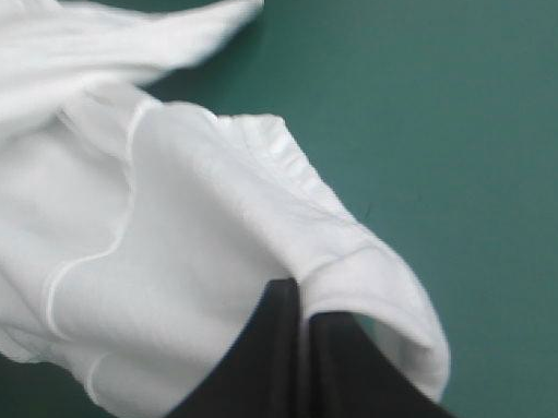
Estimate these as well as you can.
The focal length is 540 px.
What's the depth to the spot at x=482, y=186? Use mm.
approximately 381 mm
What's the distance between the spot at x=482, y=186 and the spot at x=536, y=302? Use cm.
approximately 8.5 cm
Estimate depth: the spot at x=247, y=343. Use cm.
approximately 9.2 cm
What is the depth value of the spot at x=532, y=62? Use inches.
approximately 15.5 in
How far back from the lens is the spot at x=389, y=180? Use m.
approximately 0.388 m
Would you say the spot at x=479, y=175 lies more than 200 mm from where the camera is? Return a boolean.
true
